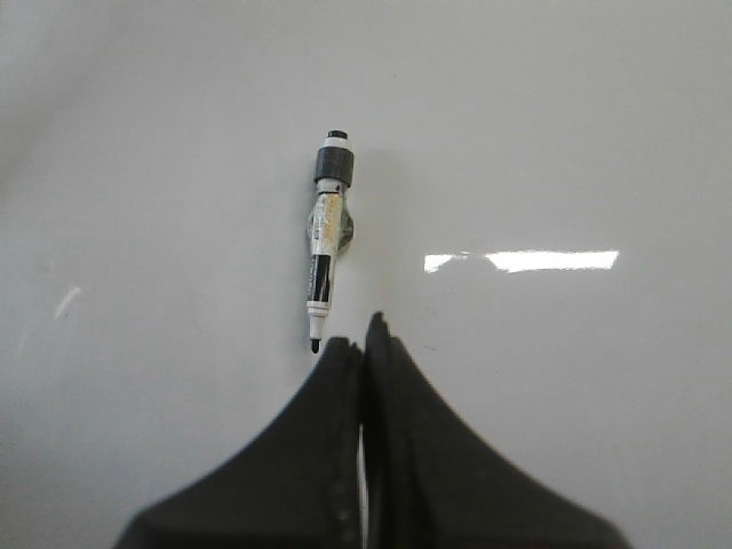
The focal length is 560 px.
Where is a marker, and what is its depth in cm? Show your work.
Location: (332, 223)
Edges: (329, 313), (332, 131)
Apparent size = √((332 − 329)² + (313 − 131)²) = 182 px
Physical size ≈ 11.3 cm
Distance = focal length × physical size / apparent size = 560 × 11.3 / 182 = 34.8 cm
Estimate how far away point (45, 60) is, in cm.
39.2
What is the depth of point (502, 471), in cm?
7.2
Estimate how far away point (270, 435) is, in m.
0.08
